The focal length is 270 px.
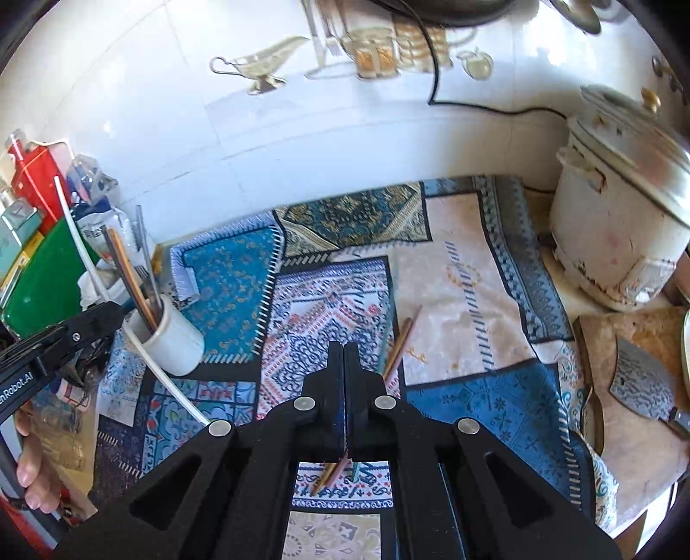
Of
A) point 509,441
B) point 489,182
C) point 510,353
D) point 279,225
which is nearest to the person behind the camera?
point 509,441

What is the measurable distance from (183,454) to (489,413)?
0.281 m

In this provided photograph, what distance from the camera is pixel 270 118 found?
1.026ft

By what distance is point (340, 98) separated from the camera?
29.0cm

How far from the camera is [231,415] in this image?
0.925 ft

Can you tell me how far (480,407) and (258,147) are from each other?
1.465ft

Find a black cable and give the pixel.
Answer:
(475, 106)

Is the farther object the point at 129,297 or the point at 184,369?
the point at 129,297

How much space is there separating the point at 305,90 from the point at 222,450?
0.376 m

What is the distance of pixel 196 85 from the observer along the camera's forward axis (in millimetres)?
258

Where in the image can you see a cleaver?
(643, 384)

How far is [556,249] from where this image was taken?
29.9 centimetres

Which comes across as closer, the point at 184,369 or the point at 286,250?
the point at 184,369

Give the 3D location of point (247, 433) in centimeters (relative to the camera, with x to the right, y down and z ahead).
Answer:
(-2.7, 4.4, 6.7)

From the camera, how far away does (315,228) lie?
44.8 centimetres

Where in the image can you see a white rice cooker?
(617,216)

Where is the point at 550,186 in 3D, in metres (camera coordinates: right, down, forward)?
(0.387, -0.179, 0.344)

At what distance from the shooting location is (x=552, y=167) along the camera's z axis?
0.315 m

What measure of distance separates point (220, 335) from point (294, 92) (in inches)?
14.10

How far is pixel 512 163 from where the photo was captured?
331 millimetres
